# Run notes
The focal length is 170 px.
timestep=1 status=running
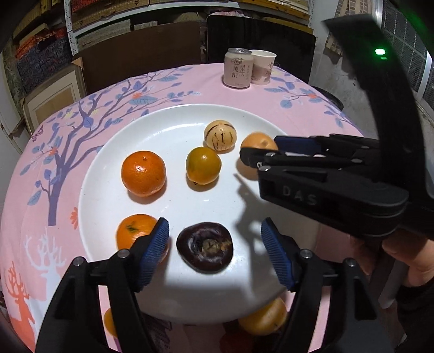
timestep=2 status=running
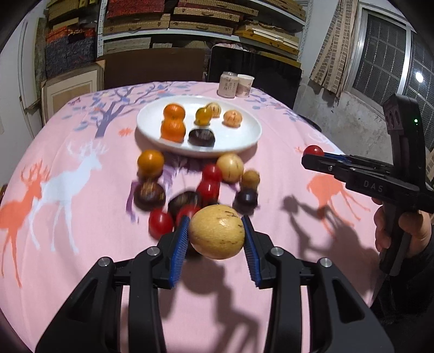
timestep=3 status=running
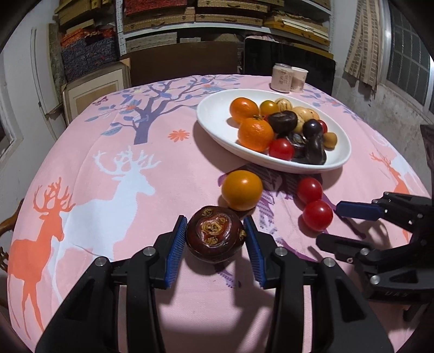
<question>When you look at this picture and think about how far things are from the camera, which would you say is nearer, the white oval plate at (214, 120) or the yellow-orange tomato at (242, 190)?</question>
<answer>The yellow-orange tomato.</answer>
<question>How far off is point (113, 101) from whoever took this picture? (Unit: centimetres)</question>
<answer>39.4 centimeters.</answer>
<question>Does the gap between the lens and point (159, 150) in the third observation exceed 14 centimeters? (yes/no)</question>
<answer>Yes.</answer>
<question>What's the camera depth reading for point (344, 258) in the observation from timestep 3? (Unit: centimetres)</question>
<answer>9.3 centimeters.</answer>
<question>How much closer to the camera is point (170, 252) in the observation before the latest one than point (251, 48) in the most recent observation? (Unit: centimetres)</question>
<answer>86.8 centimeters.</answer>
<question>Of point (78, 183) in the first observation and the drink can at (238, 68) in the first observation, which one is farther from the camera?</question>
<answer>The drink can at (238, 68) in the first observation.</answer>
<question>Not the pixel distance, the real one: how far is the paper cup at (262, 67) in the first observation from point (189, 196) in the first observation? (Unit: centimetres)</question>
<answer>34.8 centimeters.</answer>
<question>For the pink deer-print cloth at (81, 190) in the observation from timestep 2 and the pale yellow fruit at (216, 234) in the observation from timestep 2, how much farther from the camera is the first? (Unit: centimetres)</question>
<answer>9.3 centimeters.</answer>
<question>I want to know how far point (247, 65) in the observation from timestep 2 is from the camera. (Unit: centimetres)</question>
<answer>118.4 centimeters.</answer>
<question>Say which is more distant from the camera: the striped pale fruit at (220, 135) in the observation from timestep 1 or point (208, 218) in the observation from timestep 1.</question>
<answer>The striped pale fruit at (220, 135) in the observation from timestep 1.</answer>
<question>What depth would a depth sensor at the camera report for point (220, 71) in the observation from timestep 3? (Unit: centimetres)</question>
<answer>112.1 centimeters.</answer>
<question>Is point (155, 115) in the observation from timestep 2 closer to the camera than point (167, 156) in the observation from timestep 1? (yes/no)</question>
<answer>No.</answer>
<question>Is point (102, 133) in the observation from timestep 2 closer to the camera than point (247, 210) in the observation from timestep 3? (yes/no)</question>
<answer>No.</answer>
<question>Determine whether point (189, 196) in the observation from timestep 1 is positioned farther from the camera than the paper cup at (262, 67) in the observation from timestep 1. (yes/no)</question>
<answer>No.</answer>
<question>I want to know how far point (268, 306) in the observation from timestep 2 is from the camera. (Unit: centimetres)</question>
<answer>13.0 centimeters.</answer>
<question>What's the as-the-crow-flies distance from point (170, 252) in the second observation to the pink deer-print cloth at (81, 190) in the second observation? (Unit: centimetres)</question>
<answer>20.3 centimeters.</answer>
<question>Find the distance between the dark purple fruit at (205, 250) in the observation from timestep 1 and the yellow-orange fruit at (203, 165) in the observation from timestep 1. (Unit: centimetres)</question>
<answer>8.0 centimeters.</answer>
